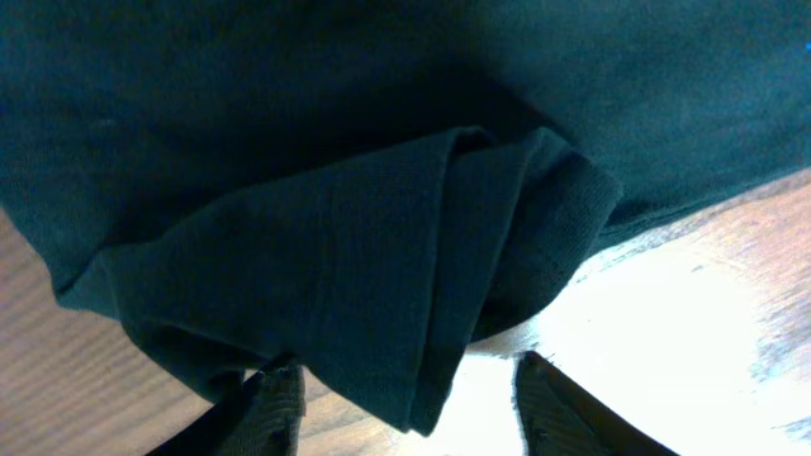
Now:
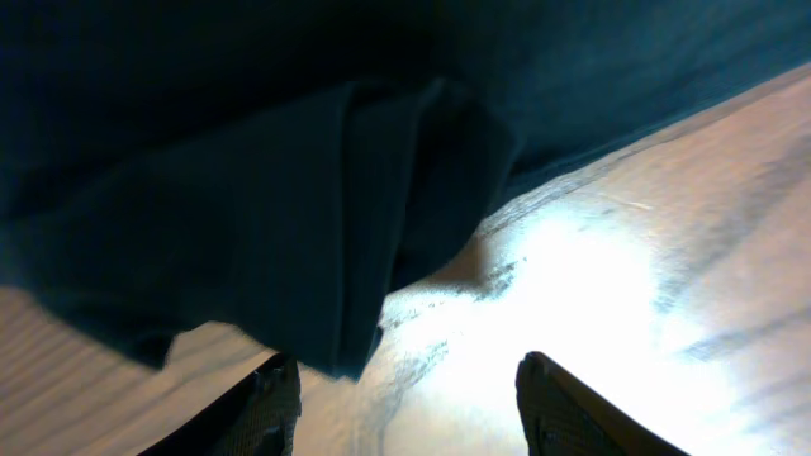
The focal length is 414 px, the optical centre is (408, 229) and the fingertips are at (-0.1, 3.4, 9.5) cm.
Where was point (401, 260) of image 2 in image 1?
[489, 304]
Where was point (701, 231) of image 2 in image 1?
[803, 294]
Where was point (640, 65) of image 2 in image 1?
[739, 119]
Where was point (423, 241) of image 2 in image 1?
[515, 285]
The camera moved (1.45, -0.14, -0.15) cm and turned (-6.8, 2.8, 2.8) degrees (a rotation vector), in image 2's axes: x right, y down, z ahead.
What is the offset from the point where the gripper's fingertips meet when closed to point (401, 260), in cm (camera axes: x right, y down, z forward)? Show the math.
In image 1: (489, 304)
Lens distortion: small
With the camera's turn undone = (489, 304) rotated by (6.8, -2.8, -2.8) degrees = (469, 250)
Parallax in x = 469 − 401 = 68 px
Pixels from centre = 469 − 408 = 61 px
Depth = (focal length × move right − pixels from centre × move ahead) ÷ parallax = (414 × 1.45 − 61 × (-0.15)) ÷ 68 = (600.3 − (-9.15)) ÷ 68 = 609.45 ÷ 68 = 9.0 cm
Right of the camera = (x − centre x) × depth ÷ focal length = (401 − 408) × 9.0 ÷ 414 = -0.2 cm
Down from the camera = (y − centre y) × depth ÷ focal length = (260 − 229) × 9.0 ÷ 414 = 0.7 cm
From the fingertips = (right, down, depth) − fingertips = (-0.2, 0.7, 9.0) − (-0.1, 3.4, 9.5) = (-0.1, -2.7, -0.5) cm
Between the fingers? no
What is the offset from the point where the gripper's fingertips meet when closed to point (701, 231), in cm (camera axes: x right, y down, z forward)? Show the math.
In image 1: (803, 294)
Lens distortion: small
With the camera's turn undone = (803, 294) rotated by (6.8, -2.8, -2.8) degrees = (764, 225)
Parallax in x = 764 − 701 = 63 px
Pixels from centre = 764 − 408 = 356 px
Depth = (focal length × move right − pixels from centre × move ahead) ÷ parallax = (414 × 1.45 − 356 × (-0.15)) ÷ 63 = (600.3 − (-53.4)) ÷ 63 = 653.7 ÷ 63 = 10.4 cm
Right of the camera = (x − centre x) × depth ÷ focal length = (701 − 408) × 10.4 ÷ 414 = 7.4 cm
Down from the camera = (y − centre y) × depth ÷ focal length = (231 − 229) × 10.4 ÷ 414 = 0.1 cm
From the fingertips = (right, down, depth) − fingertips = (7.4, 0.1, 10.4) − (-0.1, 3.4, 9.5) = (7.5, -3.3, 0.9) cm
Between the fingers? no
